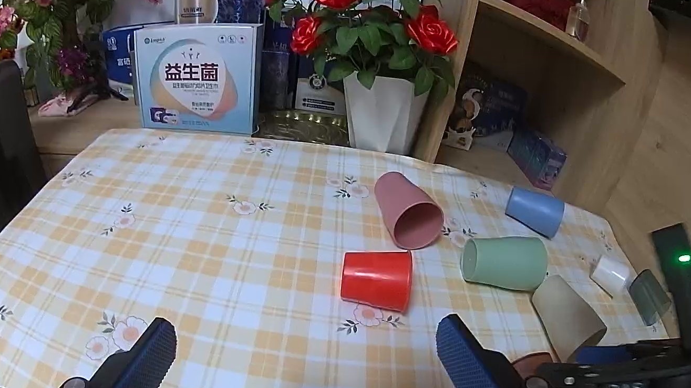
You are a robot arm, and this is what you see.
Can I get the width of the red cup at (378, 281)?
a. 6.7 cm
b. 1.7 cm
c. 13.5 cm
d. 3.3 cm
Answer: a
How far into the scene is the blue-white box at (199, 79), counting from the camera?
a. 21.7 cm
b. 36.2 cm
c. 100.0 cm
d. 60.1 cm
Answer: d
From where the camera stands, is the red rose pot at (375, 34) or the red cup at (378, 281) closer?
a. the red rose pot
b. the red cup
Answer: b
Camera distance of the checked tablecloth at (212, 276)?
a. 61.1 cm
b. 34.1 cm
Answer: b
